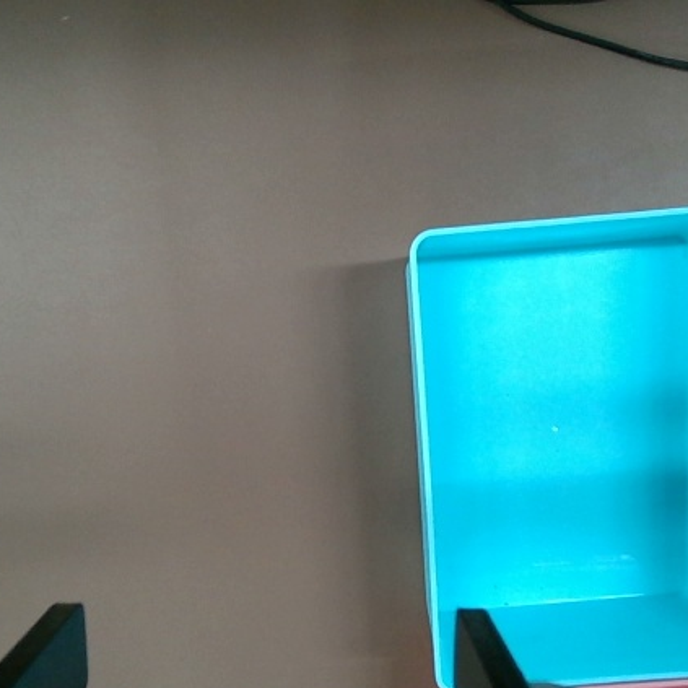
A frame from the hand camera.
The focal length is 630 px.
How far across, left or right, is the blue bin at x=600, y=358 from the jaws?
Answer: right 24.2cm
How far should the end effector advance along its axis to be level with the blue bin at x=600, y=358?
Answer: 34.7cm
